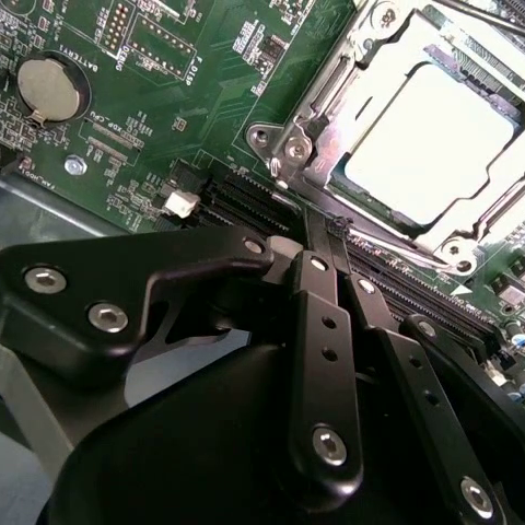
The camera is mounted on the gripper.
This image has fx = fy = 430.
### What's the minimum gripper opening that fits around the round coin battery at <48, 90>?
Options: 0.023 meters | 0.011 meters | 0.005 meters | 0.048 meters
0.023 meters

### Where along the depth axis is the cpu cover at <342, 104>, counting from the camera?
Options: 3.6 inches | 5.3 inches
5.3 inches

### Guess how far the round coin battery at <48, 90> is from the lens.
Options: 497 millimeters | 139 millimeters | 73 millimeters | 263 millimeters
139 millimeters

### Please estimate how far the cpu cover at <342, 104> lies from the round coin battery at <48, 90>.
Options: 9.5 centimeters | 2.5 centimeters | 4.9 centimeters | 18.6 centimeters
9.5 centimeters

